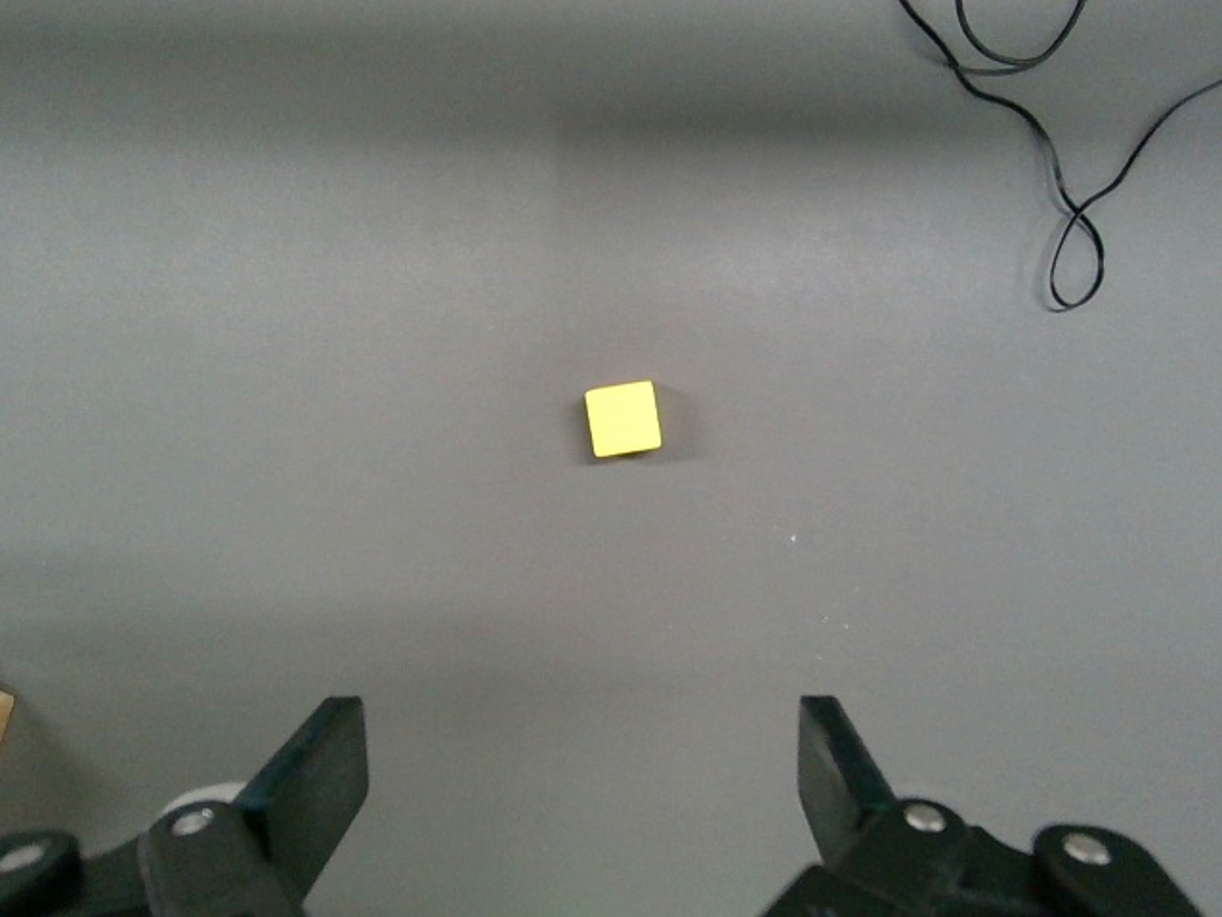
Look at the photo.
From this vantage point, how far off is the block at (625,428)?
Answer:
It's roughly 55.0 centimetres from the lens.
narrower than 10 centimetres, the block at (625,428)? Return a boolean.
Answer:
True
